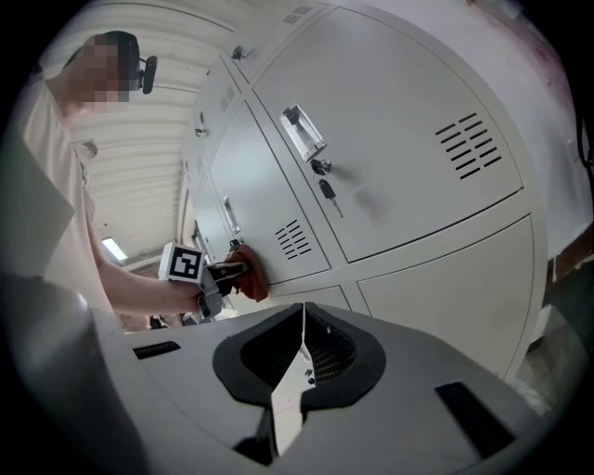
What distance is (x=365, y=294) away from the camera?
0.191 meters

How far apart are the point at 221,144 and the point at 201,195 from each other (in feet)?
0.810

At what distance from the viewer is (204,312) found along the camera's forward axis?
0.746 feet

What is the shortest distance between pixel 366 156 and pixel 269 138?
0.177m

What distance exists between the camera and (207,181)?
0.424m

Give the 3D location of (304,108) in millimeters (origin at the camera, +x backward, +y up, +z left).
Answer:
(-173, 197, -8)

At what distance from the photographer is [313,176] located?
197 mm

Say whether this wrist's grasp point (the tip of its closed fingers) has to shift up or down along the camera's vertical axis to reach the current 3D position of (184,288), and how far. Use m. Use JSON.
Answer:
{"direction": "down", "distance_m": 0.044}

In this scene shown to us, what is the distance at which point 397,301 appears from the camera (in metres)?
0.163

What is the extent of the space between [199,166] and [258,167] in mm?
401

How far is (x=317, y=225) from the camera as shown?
21.3 centimetres

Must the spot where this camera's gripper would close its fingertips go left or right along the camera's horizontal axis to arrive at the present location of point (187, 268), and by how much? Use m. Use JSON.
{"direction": "left", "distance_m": 0.191}

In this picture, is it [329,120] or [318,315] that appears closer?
[318,315]

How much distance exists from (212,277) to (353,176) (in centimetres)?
29.0

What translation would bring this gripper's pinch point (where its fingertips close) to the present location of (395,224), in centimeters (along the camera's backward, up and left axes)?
(-4.1, 6.7, -12.1)

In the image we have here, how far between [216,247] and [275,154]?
0.424m

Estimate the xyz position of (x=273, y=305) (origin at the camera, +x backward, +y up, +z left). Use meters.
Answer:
(-0.349, -0.188, 0.071)

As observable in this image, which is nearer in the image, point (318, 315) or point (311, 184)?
point (318, 315)

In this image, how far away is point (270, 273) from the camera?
317 millimetres

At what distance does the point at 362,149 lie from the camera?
14.8 centimetres

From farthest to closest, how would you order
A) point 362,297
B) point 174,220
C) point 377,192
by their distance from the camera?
point 174,220, point 362,297, point 377,192

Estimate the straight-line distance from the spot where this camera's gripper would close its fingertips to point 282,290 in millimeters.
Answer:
215

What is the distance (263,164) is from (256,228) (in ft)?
0.450

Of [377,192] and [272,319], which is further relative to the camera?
[377,192]

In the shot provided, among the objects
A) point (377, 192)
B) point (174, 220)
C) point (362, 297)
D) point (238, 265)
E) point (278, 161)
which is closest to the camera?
point (377, 192)

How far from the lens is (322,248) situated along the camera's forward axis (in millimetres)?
218

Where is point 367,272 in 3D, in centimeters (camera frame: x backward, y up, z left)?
(-18.3, -5.2, -9.4)
